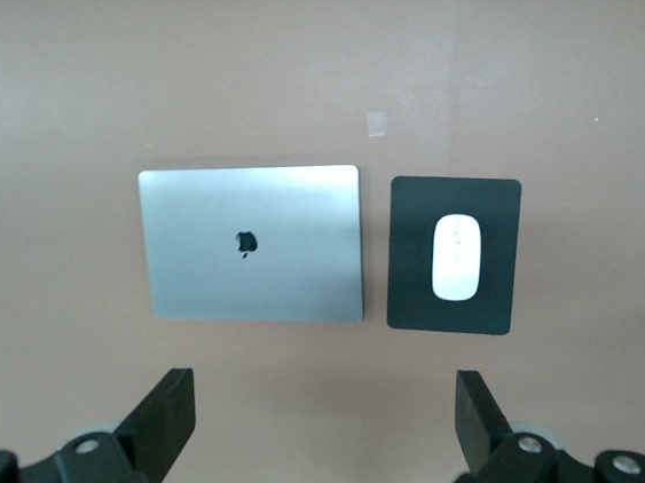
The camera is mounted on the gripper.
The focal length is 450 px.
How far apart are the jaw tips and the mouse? 17.1 in
